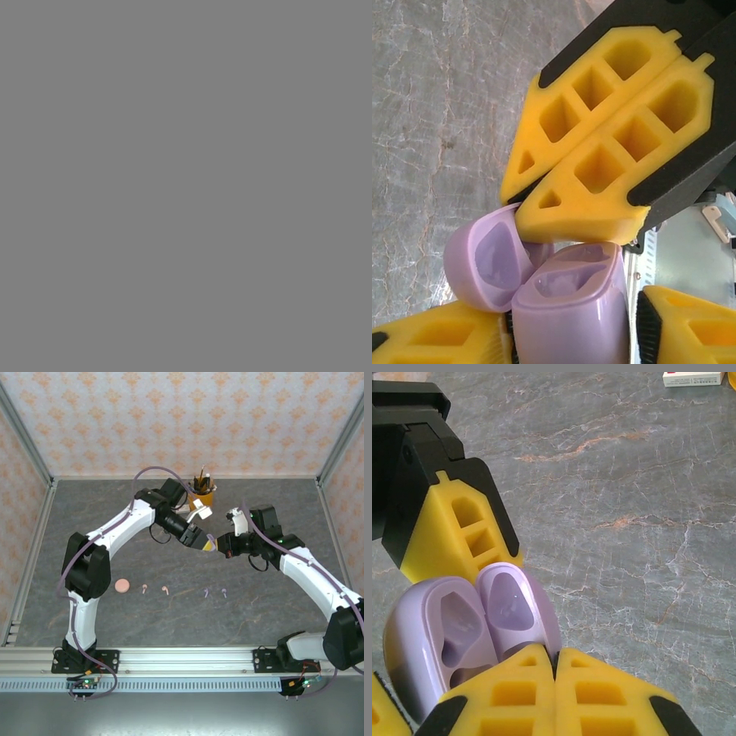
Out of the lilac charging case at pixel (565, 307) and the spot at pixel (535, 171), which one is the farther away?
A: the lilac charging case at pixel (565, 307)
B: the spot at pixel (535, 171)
B

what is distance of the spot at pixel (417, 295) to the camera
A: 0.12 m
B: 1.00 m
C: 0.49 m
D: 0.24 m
D

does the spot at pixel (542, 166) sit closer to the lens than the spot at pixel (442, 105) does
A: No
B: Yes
B

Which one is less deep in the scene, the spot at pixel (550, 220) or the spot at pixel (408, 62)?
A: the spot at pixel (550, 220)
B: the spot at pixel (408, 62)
A

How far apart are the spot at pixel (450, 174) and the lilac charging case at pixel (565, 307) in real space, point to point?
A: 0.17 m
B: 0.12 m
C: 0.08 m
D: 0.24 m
D

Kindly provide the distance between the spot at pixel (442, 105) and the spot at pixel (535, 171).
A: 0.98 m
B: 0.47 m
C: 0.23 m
C

